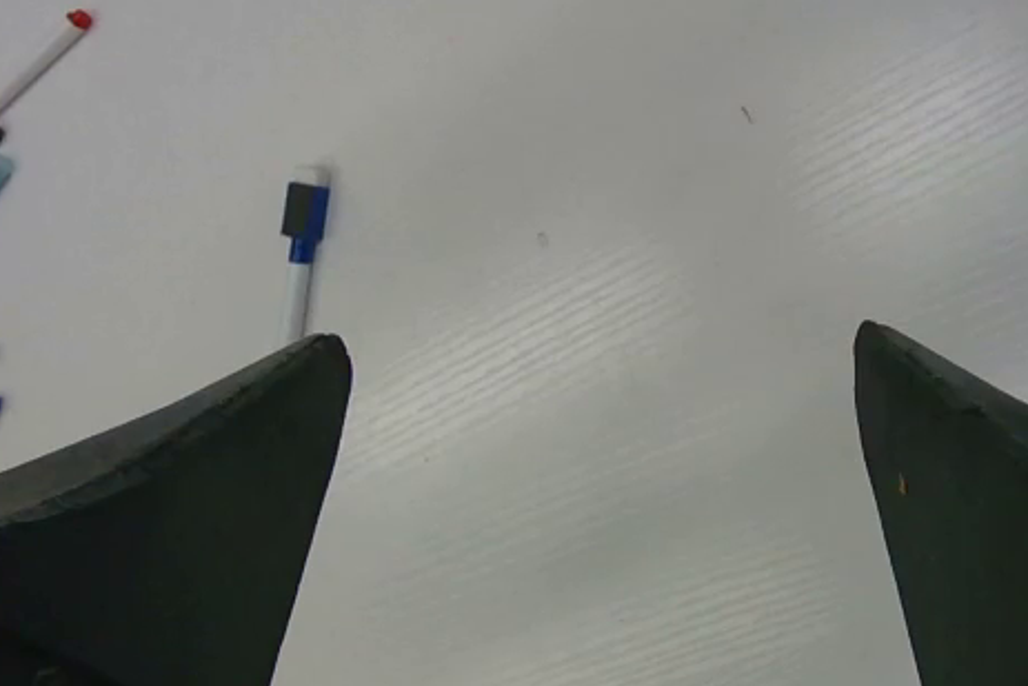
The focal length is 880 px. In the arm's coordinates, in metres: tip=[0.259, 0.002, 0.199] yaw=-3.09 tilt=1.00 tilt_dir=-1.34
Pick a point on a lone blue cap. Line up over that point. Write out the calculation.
Lone blue cap: at (309, 214)
Spot straight below the gripper: (751, 338)
Error right in the picture ≈ -0.177 m
Error up in the picture ≈ 0.053 m
Picture right, in the arm's axes = (cos(yaw), sin(yaw)) = (cos(-3.09), sin(-3.09)) = (-0.999, -0.052)
Picture up, in the arm's axes = (-sin(yaw), cos(yaw)) = (0.052, -0.999)
Move = error right · picture right + error up · picture up = -0.177 · (-0.999, -0.052) + 0.053 · (0.052, -0.999) = (0.180, -0.044) m
Target = tip + move = (0.259, 0.002) + (0.180, -0.044) = (0.439, -0.042) m
Length of the move = √(0.180² + (-0.044)²) = 0.185 m
Lined up to begin with (within 0.02 m)? 0.185 ≥ 0.02, so no
